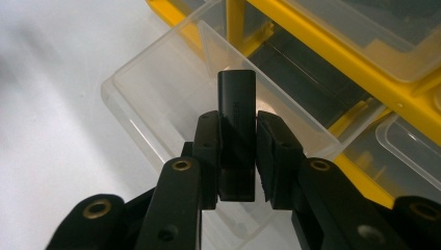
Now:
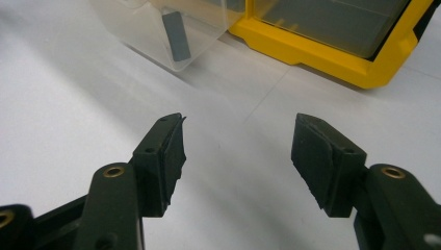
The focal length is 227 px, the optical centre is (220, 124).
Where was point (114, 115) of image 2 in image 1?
hidden
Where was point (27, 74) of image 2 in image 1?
[65, 146]
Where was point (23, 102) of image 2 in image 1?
[64, 190]
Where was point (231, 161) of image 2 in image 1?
out of view
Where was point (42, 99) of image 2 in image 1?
[84, 190]
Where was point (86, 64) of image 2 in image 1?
[130, 146]
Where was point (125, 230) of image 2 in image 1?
on the gripper
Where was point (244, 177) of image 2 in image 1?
out of view
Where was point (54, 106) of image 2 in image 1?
hidden
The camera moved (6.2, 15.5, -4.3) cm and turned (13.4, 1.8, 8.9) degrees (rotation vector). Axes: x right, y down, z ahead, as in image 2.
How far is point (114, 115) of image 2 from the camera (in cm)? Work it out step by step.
In image 1: hidden, so can't triangulate
Estimated depth ~ 21.0 cm
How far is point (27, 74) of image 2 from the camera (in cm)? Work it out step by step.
In image 1: (65, 146)
Lens distortion: small
Corrected for the turn = (65, 146) rotated by (-13.4, -1.8, -8.9) degrees = (54, 230)
Disparity in y = 230 - 74 = 156 px
Pixels from centre = 230 - 124 = 106 px
Depth = (focal length * move down - pixels from centre * move ahead) / disparity = (227 * 15.5 - 106 * (-4.3)) / 156 = (3518.5 - (-455.8)) / 156 = 3974.3 / 156 = 25.5 cm
